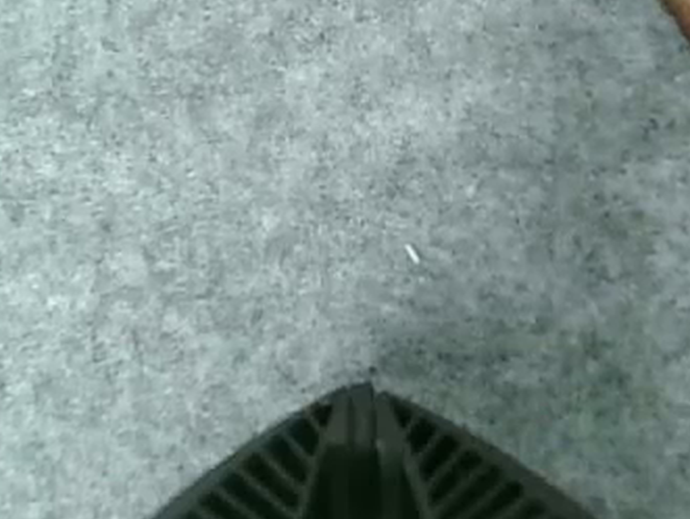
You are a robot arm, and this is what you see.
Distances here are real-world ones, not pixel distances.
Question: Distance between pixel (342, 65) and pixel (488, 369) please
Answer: About 6.3 centimeters.

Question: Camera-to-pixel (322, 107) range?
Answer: About 17.4 centimeters.

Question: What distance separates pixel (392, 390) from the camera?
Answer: About 15.8 centimeters.

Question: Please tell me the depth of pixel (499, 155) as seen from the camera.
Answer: About 16.8 centimeters.

